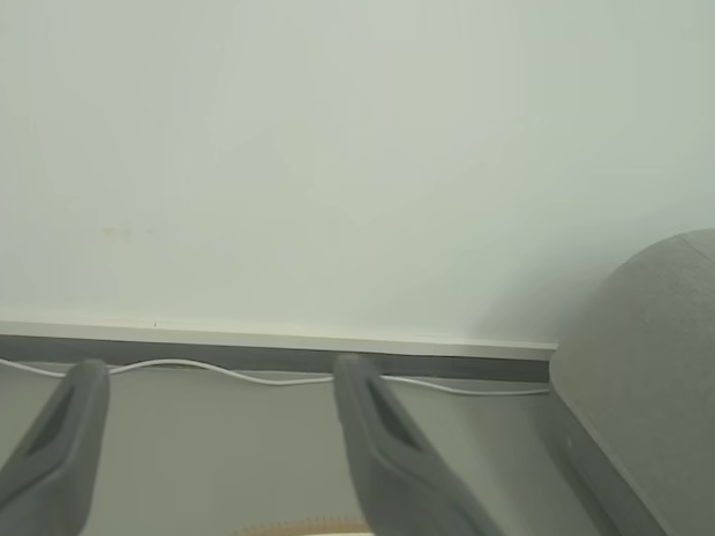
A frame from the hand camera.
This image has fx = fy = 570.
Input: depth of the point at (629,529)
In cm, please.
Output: About 65.3 cm.
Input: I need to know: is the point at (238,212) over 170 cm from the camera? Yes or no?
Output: No.
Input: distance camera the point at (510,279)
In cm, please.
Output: About 84.6 cm.
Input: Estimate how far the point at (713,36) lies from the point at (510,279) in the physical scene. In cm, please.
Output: About 34.3 cm.
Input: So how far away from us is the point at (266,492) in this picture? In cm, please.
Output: About 62.7 cm.
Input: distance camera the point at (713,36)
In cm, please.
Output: About 71.6 cm.
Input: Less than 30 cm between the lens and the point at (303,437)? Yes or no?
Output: No.
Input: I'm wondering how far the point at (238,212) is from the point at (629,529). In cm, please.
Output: About 56.7 cm.
